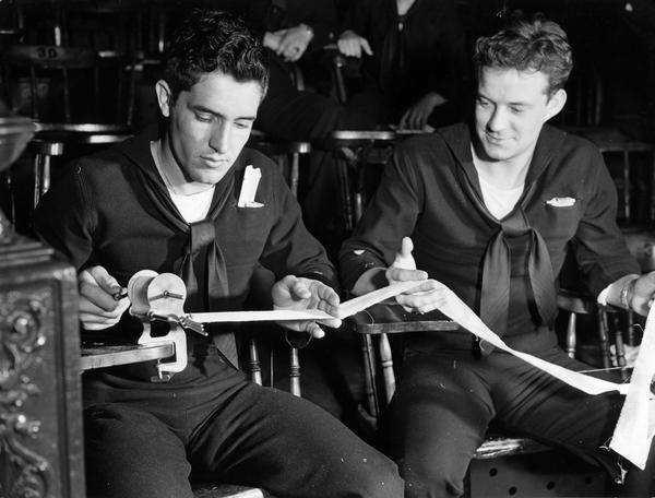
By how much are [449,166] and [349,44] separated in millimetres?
2017

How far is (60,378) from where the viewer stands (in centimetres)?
157

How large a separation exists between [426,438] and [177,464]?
69cm

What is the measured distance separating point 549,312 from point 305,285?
2.83 feet

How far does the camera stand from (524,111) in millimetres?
2877

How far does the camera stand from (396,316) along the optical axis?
2.57 m

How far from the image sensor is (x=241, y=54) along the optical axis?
8.16ft

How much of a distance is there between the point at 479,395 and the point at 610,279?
1.89ft

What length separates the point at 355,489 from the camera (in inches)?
89.7

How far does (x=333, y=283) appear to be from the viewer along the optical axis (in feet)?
8.82

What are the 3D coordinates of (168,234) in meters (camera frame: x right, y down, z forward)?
(-0.40, -0.04, 2.52)

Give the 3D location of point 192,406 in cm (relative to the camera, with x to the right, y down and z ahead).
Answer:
(-33, 39, 246)

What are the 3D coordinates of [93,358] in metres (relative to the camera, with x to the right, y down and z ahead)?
(-0.48, 0.22, 2.03)

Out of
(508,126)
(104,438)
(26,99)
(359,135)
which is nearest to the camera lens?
(104,438)

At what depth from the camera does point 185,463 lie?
2.28 meters

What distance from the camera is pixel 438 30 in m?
5.00

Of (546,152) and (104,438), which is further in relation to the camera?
(546,152)

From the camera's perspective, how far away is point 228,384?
254 cm

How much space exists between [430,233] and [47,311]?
64.6 inches

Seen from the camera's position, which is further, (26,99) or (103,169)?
(26,99)

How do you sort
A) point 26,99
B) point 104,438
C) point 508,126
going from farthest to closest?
point 26,99 > point 508,126 > point 104,438

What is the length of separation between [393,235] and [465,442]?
659 mm

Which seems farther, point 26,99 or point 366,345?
point 26,99
